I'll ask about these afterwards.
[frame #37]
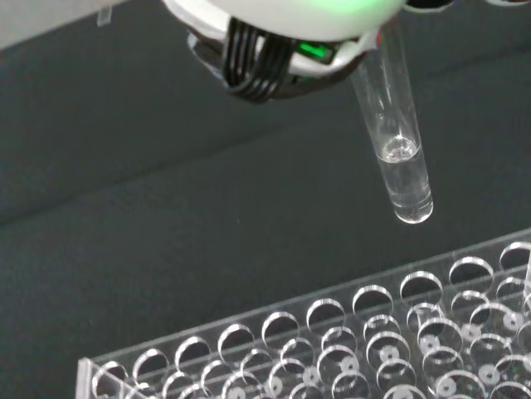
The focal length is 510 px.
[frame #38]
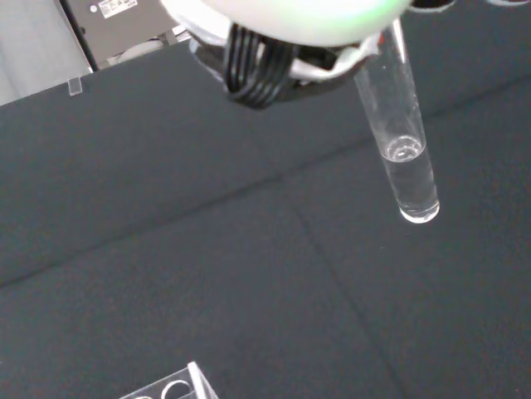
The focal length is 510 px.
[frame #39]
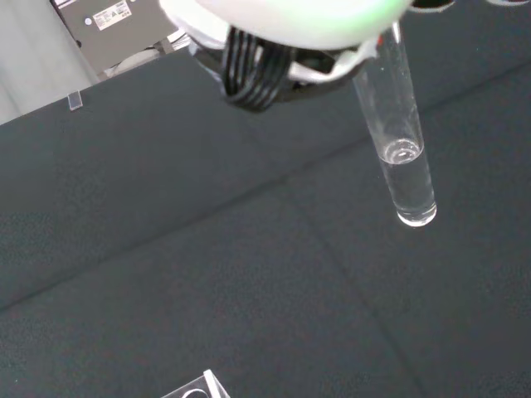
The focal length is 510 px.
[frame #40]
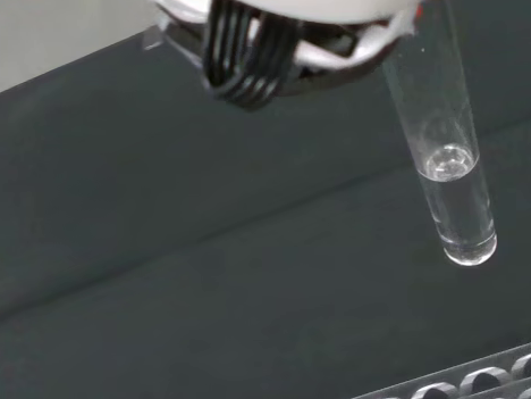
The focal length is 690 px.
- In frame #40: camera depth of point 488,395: 372 mm
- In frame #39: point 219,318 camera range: 444 mm
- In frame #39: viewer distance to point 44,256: 534 mm
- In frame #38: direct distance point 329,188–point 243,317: 161 mm
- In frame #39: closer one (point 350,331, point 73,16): point 350,331
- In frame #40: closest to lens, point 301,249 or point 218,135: point 301,249
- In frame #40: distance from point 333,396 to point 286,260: 113 mm
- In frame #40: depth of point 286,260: 498 mm
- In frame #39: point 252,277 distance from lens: 464 mm
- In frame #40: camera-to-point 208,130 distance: 626 mm
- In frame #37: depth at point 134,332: 366 mm
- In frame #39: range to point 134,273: 496 mm
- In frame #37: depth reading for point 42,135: 549 mm
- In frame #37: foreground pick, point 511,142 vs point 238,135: point 511,142
